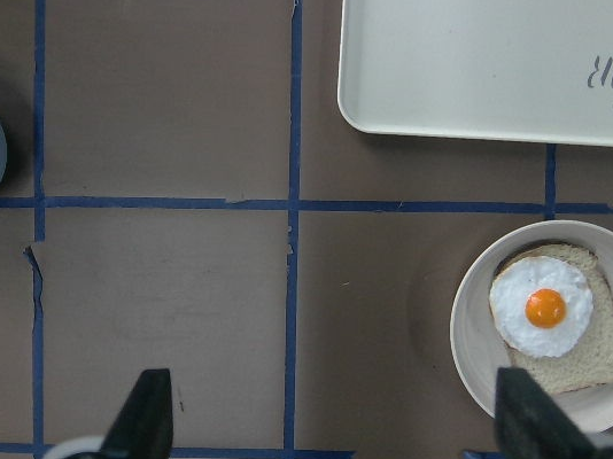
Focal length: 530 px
Work out how far left or right the fried egg near (541,297) is from the claw. Use cm. Format: JSON Count right as positive.
Answer: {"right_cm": 21.0}
For a straight-on approach to the plate near (597,407), what lateral and vertical repositioning does the gripper need first, in cm? Format: JSON Count right and up as positive.
Answer: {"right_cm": 26.9, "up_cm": -17.7}
How far apart are the fingertips and the bread near (597,360), in cm? Format: JSON
Answer: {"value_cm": 43.1}
What is the remaining forward travel for the fingers to reach the plate near (597,407), in cm? Format: JSON
Answer: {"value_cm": 31.0}
How far must the jaws travel forward to reach the level of the fried egg near (541,297), in cm? Format: JSON
Answer: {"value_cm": 30.7}
